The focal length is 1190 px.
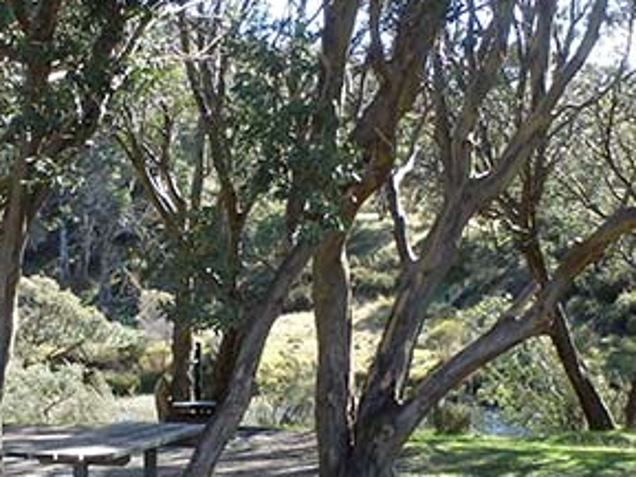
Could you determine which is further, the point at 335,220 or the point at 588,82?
the point at 588,82

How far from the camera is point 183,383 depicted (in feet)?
55.0

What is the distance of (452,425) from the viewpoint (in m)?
18.0

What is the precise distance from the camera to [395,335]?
23.0 ft

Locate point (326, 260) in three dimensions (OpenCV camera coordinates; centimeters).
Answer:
(5, 14, 731)

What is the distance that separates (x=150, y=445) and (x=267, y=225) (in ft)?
6.30

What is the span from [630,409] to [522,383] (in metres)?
2.98

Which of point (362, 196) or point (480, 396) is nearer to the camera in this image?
point (362, 196)

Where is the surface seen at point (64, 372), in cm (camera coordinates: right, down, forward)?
(-484, 256, 2234)

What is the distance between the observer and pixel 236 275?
6.14m

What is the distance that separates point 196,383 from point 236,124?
1300 cm

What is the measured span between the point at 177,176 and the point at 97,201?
1519 centimetres

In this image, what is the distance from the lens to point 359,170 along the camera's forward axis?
684 cm

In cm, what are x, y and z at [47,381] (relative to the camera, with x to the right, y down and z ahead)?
(-495, 261, 2130)

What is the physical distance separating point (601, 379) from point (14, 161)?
1918 centimetres

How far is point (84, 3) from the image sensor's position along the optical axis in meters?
6.33

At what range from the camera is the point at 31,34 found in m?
5.95

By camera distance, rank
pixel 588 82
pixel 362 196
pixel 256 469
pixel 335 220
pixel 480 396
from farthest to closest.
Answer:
pixel 480 396 → pixel 588 82 → pixel 256 469 → pixel 362 196 → pixel 335 220

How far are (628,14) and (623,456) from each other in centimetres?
438

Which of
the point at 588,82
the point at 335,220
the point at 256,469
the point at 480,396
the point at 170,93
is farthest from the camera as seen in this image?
the point at 480,396

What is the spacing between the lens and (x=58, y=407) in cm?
2037

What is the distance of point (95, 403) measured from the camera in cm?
2068
